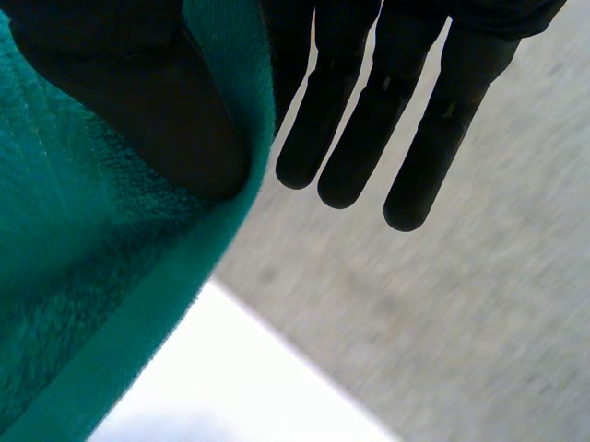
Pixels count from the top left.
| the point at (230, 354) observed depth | 47.5 cm. |
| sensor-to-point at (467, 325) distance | 55.7 cm. |
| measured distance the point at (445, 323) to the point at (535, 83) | 39.1 cm. |
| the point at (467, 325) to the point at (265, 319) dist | 32.5 cm. |
